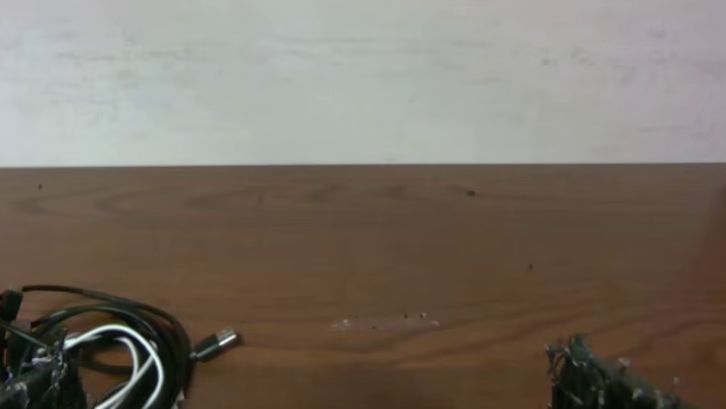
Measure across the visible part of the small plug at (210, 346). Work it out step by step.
Physical size ≈ 3.2 cm
Edge pixels: (193, 358), (234, 332)
Size in pixels = √((234 − 193)² + (358 − 332)²) = 49 px
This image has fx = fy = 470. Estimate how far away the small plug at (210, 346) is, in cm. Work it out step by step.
Distance from the camera = focal length × physical size ÷ size in pixels = 470 × 3.2 ÷ 49 = 30.7 cm
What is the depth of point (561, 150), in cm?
59.6
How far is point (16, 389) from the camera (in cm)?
7.9
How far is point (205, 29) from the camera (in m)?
0.528
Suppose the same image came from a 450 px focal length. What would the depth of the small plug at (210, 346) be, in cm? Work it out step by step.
Distance from the camera = focal length × physical size ÷ size in pixels = 450 × 3.2 ÷ 49 = 29.4 cm
